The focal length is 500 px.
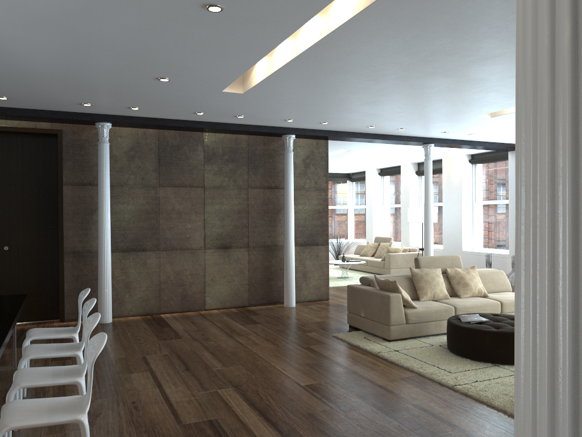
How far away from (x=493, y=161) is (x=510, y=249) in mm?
2122

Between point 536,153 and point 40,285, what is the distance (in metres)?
8.04

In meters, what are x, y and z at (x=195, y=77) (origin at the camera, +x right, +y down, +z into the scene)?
(-1.00, -1.48, 5.32)

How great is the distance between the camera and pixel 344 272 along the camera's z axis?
40.4 ft

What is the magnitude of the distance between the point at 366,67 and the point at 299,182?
4.02m

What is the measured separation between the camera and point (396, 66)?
4958 mm

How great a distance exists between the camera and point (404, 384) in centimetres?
456

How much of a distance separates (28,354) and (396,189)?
41.1 feet

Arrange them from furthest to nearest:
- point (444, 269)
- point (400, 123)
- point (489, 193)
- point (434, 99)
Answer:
point (489, 193)
point (400, 123)
point (444, 269)
point (434, 99)

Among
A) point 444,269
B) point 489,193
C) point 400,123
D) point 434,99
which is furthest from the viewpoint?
point 489,193

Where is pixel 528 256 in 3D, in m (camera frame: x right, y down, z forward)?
(0.24, 0.04, 0.51)

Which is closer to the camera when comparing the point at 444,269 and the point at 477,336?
the point at 477,336

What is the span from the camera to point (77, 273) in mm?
7424

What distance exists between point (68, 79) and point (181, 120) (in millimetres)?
2346

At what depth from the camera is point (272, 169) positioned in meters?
8.68

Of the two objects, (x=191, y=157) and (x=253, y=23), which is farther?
(x=191, y=157)

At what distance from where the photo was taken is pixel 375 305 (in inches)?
246

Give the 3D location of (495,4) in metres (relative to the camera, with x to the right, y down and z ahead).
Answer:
(1.43, -1.49, 3.52)

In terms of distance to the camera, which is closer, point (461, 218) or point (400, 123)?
point (400, 123)

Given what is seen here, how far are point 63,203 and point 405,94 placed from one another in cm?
503

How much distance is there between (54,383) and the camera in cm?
334

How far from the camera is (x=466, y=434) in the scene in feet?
11.5

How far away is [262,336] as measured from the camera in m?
6.45
